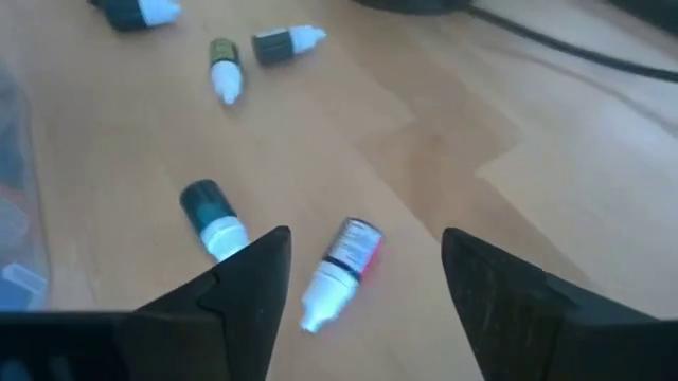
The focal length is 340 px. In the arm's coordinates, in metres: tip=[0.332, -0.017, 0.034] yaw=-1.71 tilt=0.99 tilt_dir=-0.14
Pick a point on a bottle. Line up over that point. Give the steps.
Bottle: at (354, 248)
Going straight down, the gripper lands at: (360, 298)
Error right in the picture: about -0.004 m
Error up in the picture: about 0.016 m
Picture right, in the arm's axes = (cos(yaw), sin(yaw)) = (cos(-1.71), sin(-1.71)) = (-0.139, -0.990)
Picture up, in the arm's axes = (-sin(yaw), cos(yaw)) = (0.990, -0.139)
Move = error right * picture right + error up * picture up = -0.004 * (-0.139, -0.990) + 0.016 * (0.990, -0.139) = (0.016, 0.002) m
New position = tip + move = (0.332, -0.017) + (0.016, 0.002) = (0.348, -0.015) m
Distance to move = sqrt(0.016^2 + 0.002^2) = 0.016 m
Lined up to begin with (within 0.02 m)? 0.016 < 0.02, so yes
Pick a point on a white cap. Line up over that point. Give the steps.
White cap: at (227, 75)
Going straight down, the gripper lands at: (360, 298)
Error right in the picture: about -0.076 m
Error up in the picture: about 0.123 m
Picture right, in the arm's axes = (cos(yaw), sin(yaw)) = (cos(-1.71), sin(-1.71)) = (-0.139, -0.990)
Picture up, in the arm's axes = (-sin(yaw), cos(yaw)) = (0.990, -0.139)
Move = error right * picture right + error up * picture up = -0.076 * (-0.139, -0.990) + 0.123 * (0.990, -0.139) = (0.132, 0.058) m
New position = tip + move = (0.332, -0.017) + (0.132, 0.058) = (0.464, 0.041) m
Distance to move = sqrt(0.132^2 + 0.058^2) = 0.144 m
Lined up to begin with (within 0.02 m)? 0.144 >= 0.02, so no
